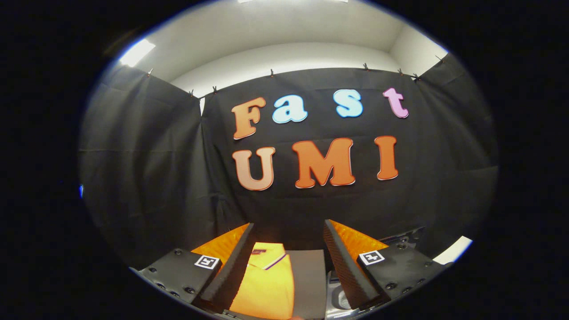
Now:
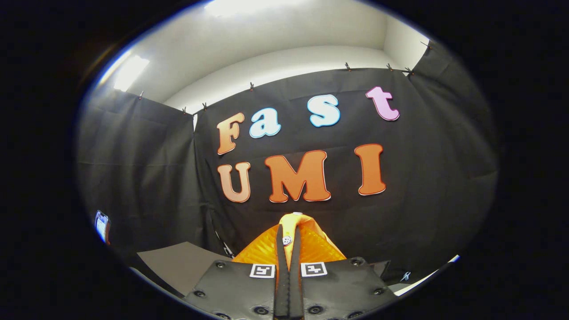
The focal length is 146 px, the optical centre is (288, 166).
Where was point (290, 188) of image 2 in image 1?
[318, 173]
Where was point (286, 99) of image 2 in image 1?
[311, 88]
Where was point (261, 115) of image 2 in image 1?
[285, 101]
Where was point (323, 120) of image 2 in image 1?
[348, 112]
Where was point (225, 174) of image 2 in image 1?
[243, 161]
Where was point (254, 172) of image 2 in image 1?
[277, 157]
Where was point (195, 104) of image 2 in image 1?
[203, 87]
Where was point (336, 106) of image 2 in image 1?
[359, 100]
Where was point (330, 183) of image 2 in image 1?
[354, 168]
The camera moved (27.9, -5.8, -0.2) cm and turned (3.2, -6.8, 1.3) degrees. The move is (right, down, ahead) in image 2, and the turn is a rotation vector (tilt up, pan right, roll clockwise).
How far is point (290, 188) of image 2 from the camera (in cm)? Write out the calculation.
Same point in image 1: (318, 173)
Lens distortion: small
With the camera's turn undone = (318, 173) rotated by (-3.2, 6.8, -1.3) degrees = (337, 181)
Parallax in x = 337 − 290 = 47 px
Pixels from centre = 337 − 288 = 49 px
Depth = (focal length × move right − pixels from centre × move ahead) ÷ parallax = (146 × 27.9 − 49 × (-0.2)) ÷ 47 = (4073.4 − (-9.8)) ÷ 47 = 4083.2 ÷ 47 = 86.9 cm
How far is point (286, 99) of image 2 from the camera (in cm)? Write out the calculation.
Same point in image 1: (311, 88)
Lens distortion: too large to triangulate
Depth by eye ≈ 94.8 cm
